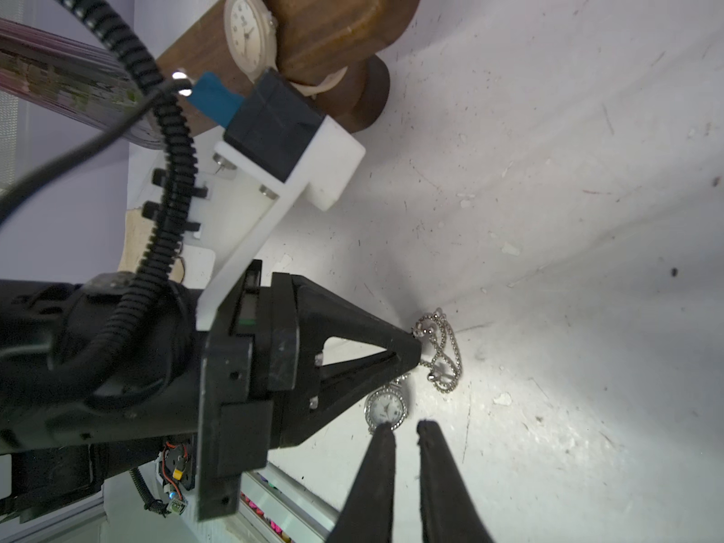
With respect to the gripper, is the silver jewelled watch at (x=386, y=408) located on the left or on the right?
left
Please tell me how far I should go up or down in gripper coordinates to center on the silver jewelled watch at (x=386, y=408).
83 mm down
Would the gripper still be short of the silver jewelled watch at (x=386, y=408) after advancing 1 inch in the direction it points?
Yes
